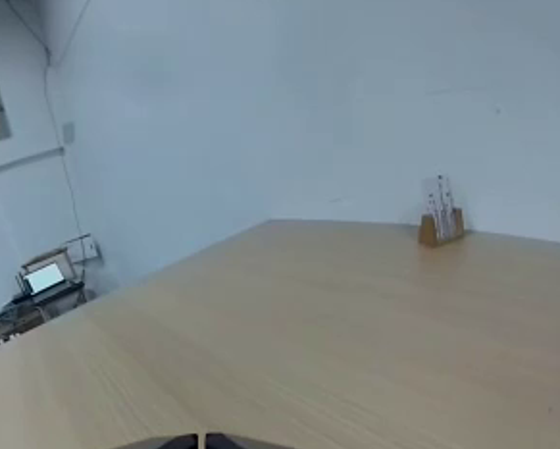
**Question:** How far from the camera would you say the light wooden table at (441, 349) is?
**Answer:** I'd say 29.2 cm.

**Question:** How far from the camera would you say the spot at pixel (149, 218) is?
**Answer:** I'd say 143.7 cm.

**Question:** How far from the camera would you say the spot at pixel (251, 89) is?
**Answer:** I'd say 86.2 cm.

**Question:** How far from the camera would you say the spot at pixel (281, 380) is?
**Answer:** I'd say 27.4 cm.

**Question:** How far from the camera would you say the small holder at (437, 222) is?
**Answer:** I'd say 57.4 cm.

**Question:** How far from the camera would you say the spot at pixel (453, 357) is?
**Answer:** I'd say 27.7 cm.

